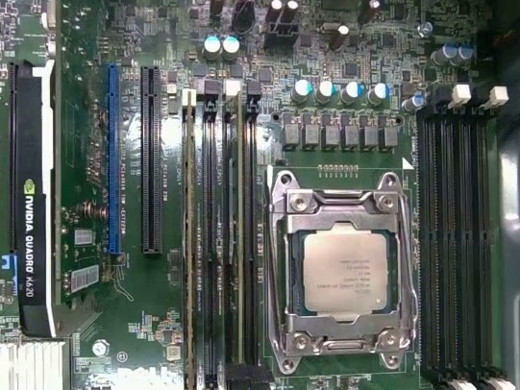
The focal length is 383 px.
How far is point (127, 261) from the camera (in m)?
0.19
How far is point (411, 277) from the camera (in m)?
0.20
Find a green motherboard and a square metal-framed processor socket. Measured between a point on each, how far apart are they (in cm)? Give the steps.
Green motherboard: pixel (148, 317), depth ≈ 18.8 cm
Square metal-framed processor socket: pixel (345, 269), depth ≈ 19.0 cm
Offset in the image plane ≈ 10.1 cm
Depth offset = 19.0 − 18.8 = 0.2 cm
Straight-line distance = √(offset in the image plane² + depth offset²) = √(10.1² + 0.2²) = 10.1 cm
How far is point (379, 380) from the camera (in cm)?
19.8
